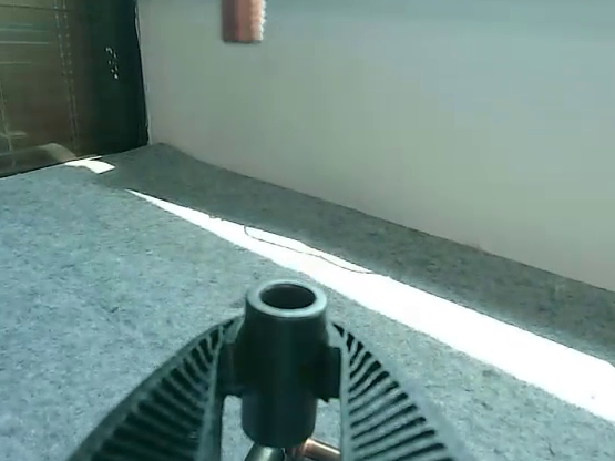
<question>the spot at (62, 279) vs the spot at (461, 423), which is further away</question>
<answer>The spot at (62, 279)</answer>
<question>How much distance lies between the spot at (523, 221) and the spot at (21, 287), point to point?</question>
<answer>17.4 in</answer>
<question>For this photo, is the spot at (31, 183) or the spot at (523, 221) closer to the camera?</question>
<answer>The spot at (523, 221)</answer>
